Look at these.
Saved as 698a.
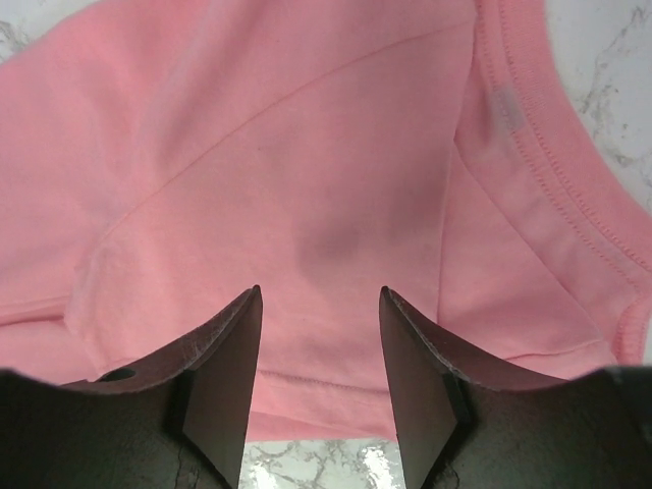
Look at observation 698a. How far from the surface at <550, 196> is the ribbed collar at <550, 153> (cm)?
1.7 cm
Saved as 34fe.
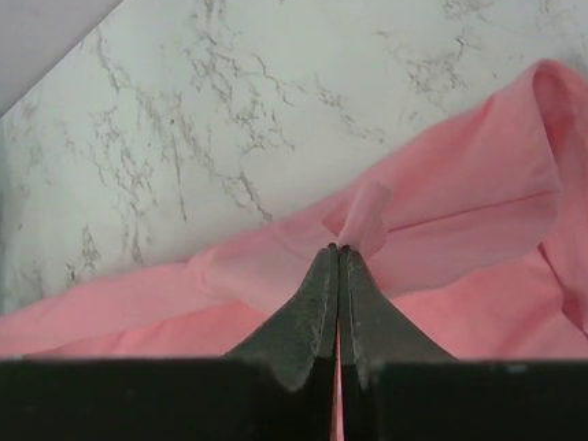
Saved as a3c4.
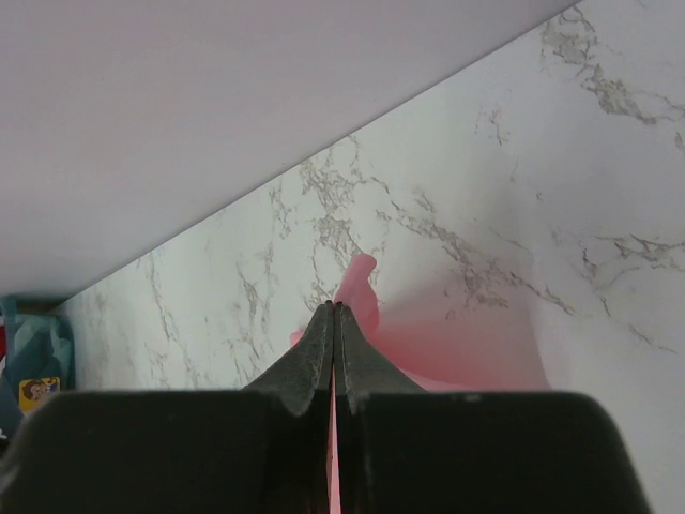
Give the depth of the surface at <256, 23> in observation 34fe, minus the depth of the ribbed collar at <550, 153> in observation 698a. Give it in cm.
27.7 cm
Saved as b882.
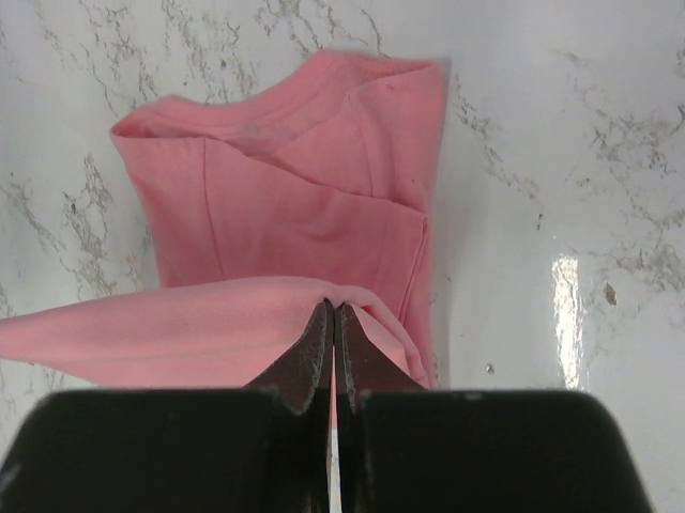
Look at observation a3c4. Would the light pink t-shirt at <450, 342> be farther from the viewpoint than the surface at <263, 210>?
no
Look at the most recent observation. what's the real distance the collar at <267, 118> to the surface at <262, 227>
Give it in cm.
7.6 cm
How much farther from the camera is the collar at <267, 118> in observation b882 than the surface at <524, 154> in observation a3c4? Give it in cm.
9.4 cm
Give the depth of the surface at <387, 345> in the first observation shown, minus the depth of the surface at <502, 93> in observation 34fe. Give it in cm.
-14.9 cm
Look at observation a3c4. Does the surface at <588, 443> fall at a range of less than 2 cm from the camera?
no
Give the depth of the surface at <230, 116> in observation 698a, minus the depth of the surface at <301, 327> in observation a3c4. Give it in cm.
-11.3 cm
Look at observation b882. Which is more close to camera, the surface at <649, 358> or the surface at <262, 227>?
the surface at <649, 358>
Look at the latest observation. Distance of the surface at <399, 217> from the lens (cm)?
25.5 cm
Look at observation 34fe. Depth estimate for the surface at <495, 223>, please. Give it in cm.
28.2 cm
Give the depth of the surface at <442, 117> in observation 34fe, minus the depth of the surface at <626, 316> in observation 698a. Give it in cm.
15.1 cm
